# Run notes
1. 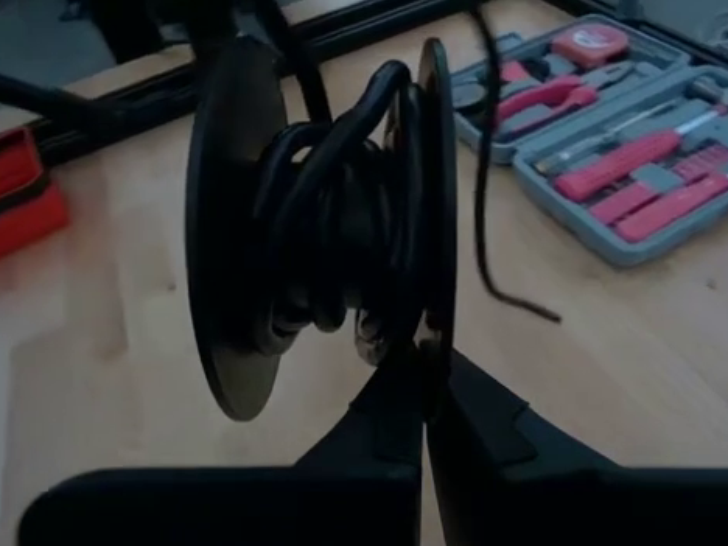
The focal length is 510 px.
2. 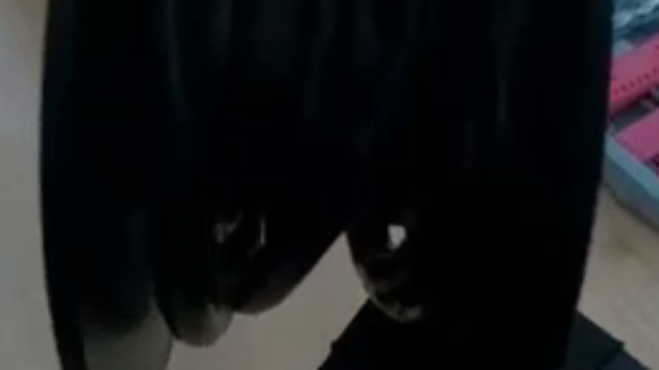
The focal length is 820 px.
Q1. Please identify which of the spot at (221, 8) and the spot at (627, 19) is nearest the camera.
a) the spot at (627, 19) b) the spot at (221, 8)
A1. b

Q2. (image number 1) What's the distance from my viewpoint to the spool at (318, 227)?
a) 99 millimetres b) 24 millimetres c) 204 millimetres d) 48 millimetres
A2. a

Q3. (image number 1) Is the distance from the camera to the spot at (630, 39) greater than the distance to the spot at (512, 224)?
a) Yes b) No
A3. a

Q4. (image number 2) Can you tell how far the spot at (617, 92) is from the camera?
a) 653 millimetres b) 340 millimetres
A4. b

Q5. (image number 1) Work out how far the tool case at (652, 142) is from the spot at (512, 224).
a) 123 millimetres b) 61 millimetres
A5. a

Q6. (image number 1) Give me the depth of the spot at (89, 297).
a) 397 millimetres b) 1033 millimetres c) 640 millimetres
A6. a

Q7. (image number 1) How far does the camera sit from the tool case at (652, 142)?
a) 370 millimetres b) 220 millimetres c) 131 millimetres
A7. a

